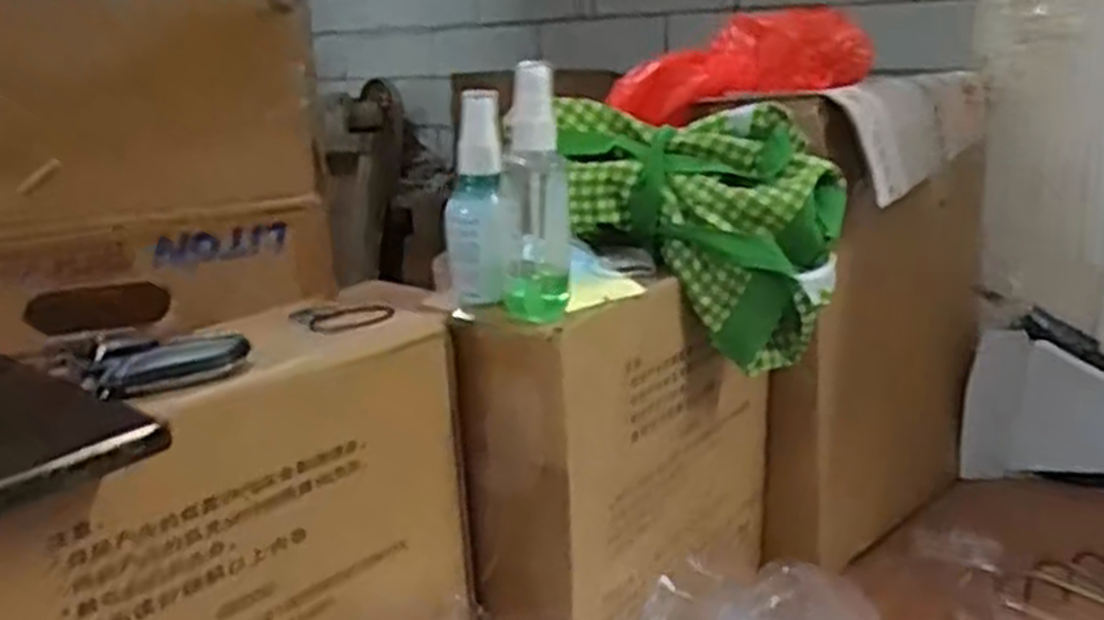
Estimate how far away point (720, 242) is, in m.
0.590
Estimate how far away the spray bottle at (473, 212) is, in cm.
55.5
